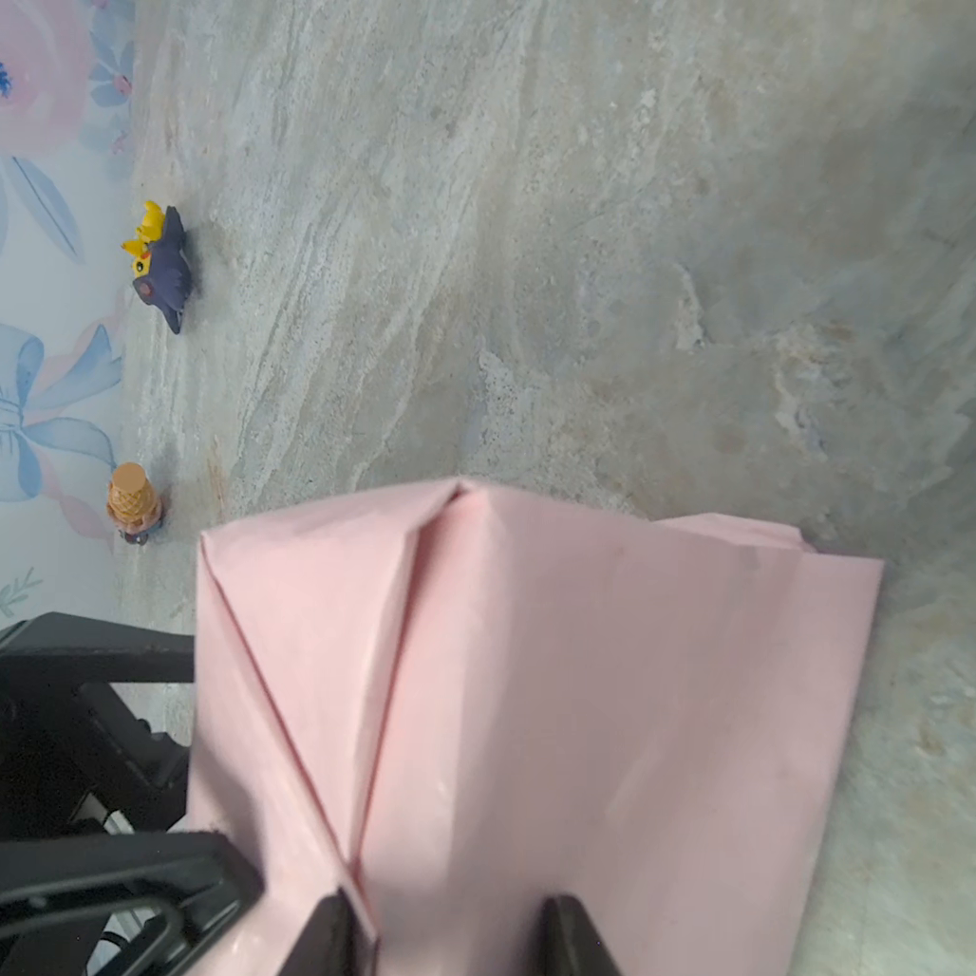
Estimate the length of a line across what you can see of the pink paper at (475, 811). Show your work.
Physical span ≈ 14.3 cm
Edges: (190, 799), (823, 827)
Apparent span = √((823 − 190)² + (827 − 799)²) = 634 px
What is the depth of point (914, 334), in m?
0.149
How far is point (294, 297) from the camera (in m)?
0.347
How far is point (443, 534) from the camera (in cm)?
8.1
